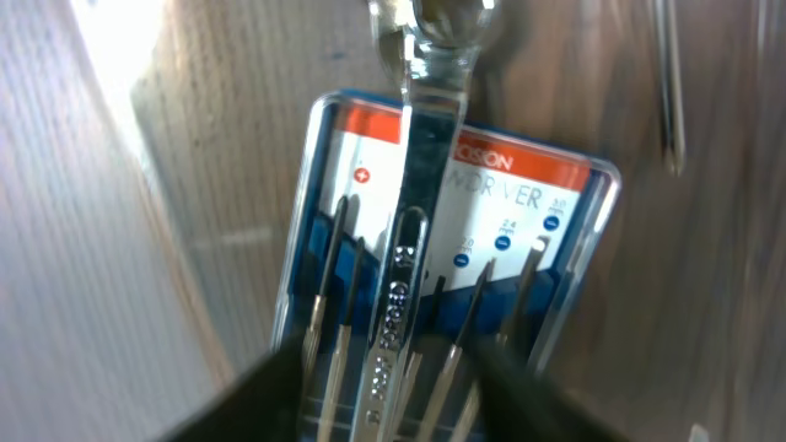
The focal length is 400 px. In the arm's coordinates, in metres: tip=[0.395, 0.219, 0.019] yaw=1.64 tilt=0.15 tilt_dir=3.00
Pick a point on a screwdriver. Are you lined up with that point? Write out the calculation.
Screwdriver: pixel (443, 382)
Going straight down, the gripper lands at: (387, 338)
Offset right in the picture ≈ 0.017 m
Offset up in the picture ≈ -0.018 m
Picture right, in the arm's axes = (cos(yaw), sin(yaw)) = (cos(1.64), sin(1.64)) = (-0.069, 0.998)
Picture up, in the arm's axes = (-sin(yaw), cos(yaw)) = (-0.998, -0.069)
Move = offset right × picture right + offset up × picture up = 0.017 × (-0.069, 0.998) + (-0.018) × (-0.998, -0.069) = (0.017, 0.018) m
Target = tip + move = (0.395, 0.219) + (0.017, 0.018) = (0.412, 0.237) m
Distance to move = √(0.017² + 0.018²) = 0.025 m
Lined up (within 0.02 m)? 0.025 ≥ 0.02, so no
